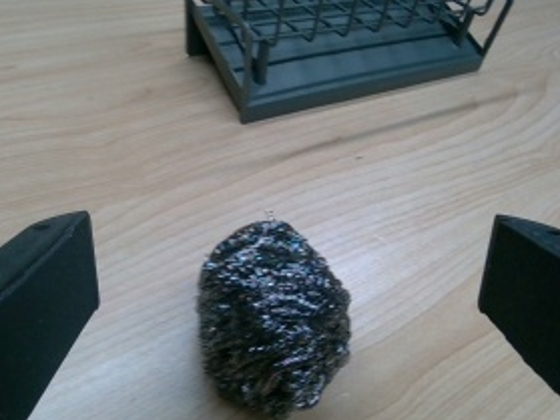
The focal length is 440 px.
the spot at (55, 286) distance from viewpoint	7.5 centimetres
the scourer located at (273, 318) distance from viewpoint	13.1 centimetres
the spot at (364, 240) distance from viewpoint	22.7 centimetres
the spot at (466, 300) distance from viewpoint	21.1 centimetres
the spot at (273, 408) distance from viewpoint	13.8 centimetres
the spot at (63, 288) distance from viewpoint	7.9 centimetres
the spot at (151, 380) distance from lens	16.1 centimetres
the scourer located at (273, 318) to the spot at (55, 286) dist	7.1 centimetres
